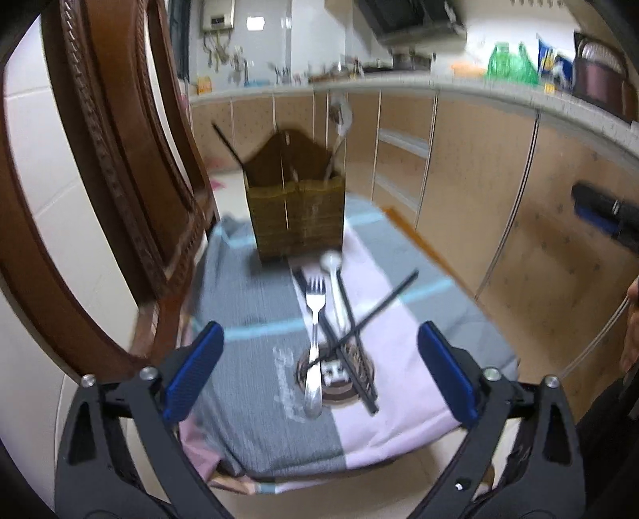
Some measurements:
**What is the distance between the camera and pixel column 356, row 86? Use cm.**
115.1

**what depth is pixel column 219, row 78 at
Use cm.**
192.8

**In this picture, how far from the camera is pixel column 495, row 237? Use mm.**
578

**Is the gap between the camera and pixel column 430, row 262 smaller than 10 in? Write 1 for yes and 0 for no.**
0

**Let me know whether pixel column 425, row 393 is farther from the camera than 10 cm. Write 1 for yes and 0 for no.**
1

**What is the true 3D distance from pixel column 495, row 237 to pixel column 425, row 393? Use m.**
0.579

